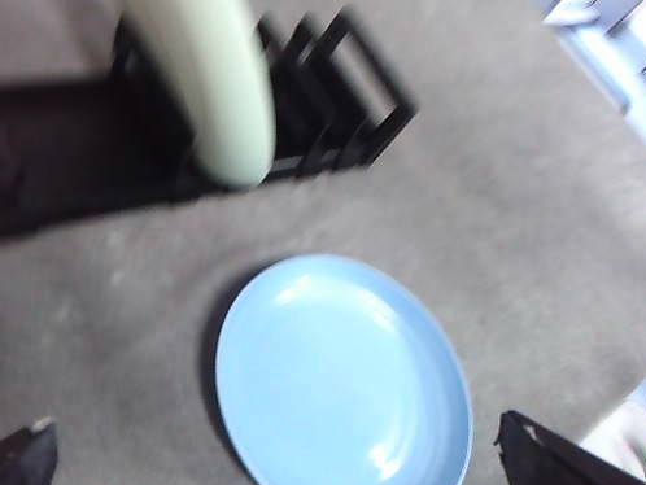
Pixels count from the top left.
the blue plate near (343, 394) left/right from fingers: right by 44 mm
the black rack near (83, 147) sideways distance from gripper: left by 142 mm
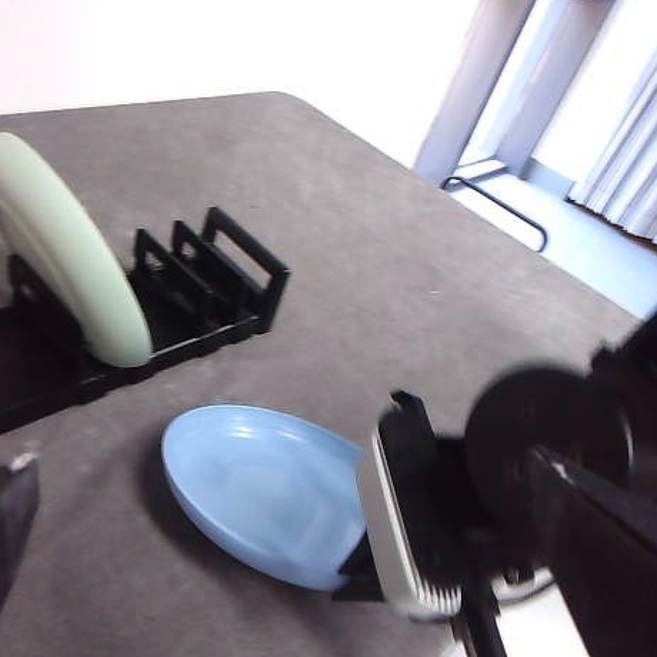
the blue plate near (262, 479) left/right from fingers: left by 18 mm
